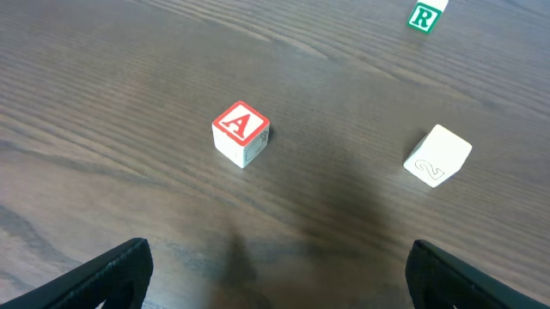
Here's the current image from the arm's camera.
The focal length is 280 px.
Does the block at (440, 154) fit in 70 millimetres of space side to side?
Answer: Yes.
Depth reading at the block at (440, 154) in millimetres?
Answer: It's roughly 201 millimetres from the lens.
